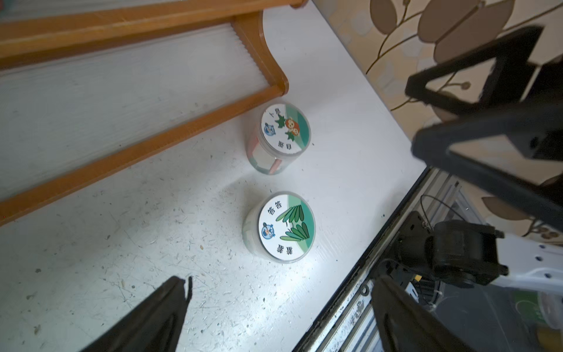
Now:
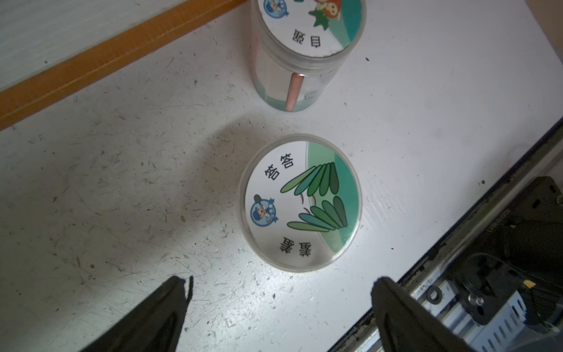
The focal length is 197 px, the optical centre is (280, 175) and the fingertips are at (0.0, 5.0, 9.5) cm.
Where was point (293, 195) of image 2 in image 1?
[282, 222]
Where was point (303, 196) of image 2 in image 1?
[286, 222]
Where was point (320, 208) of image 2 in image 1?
[295, 229]
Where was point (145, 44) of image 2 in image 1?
[186, 136]
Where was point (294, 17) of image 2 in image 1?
[278, 135]
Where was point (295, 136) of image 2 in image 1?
[281, 192]
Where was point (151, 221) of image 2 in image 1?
[179, 250]
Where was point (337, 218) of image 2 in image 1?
[304, 233]
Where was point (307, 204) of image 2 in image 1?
[289, 227]
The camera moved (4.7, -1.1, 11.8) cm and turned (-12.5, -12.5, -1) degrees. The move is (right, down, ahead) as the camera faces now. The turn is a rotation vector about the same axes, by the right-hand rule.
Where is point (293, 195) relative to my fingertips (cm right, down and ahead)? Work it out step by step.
Match in image 1: (282, 222)
Lens distortion: small
Without the rotation = (282, 222) rotated by (12.5, 12.5, 1) degrees = (325, 179)
Disparity in x = 325 - 293 = 32 px
Pixels from centre = 325 - 280 = 45 px
Depth = (focal length · move right - pixels from centre · move ahead) / disparity = (197 · 4.7 - 45 · 11.8) / 32 = (925.9 - 531) / 32 = 394.9 / 32 = 12.3 cm
Right of the camera = (x - centre x) · depth / focal length = (293 - 280) · 12.3 / 197 = 0.8 cm
Down from the camera = (y - centre y) · depth / focal length = (195 - 175) · 12.3 / 197 = 1.2 cm
From the fingertips = (right, down, depth) - fingertips = (0.8, 1.2, 12.3) - (0.0, 5.0, 9.5) = (0.8, -3.8, 2.8) cm
Would the fingertips close on that exact spot? no
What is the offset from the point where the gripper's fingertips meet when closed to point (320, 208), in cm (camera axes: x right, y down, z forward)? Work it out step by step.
Match in image 1: (295, 229)
Lens distortion: small, but non-square pixels can throw off triangulation
Depth by eye ≈ 12.5 cm
Right of the camera = (x - centre x) · depth / focal length = (320 - 280) · 12.5 / 197 = 2.5 cm
Down from the camera = (y - centre y) · depth / focal length = (208 - 175) · 12.5 / 197 = 2.1 cm
From the fingertips = (right, down, depth) - fingertips = (2.5, 2.1, 12.5) - (0.0, 5.0, 9.5) = (2.5, -2.9, 3.0) cm
Would the fingertips close on that exact spot? no
